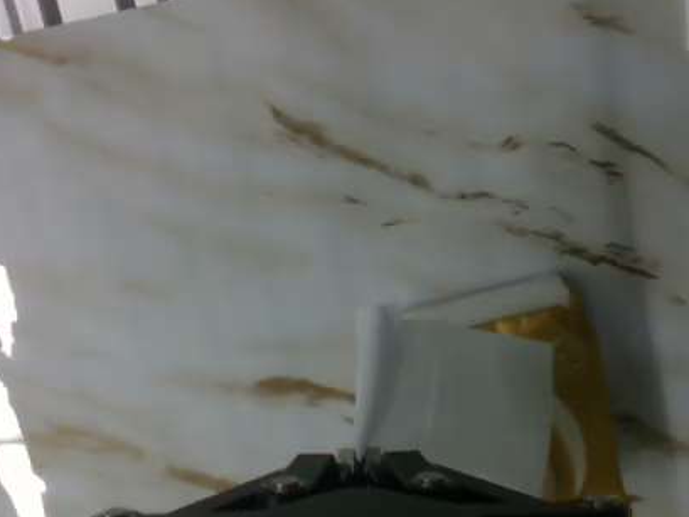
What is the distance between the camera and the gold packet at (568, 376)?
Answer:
36 centimetres
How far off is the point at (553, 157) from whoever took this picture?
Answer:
39 centimetres
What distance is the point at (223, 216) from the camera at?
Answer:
41 centimetres
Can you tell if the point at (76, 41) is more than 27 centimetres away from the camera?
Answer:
yes
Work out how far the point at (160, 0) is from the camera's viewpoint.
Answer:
39 centimetres
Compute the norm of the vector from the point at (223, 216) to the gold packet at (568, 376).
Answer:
20 centimetres
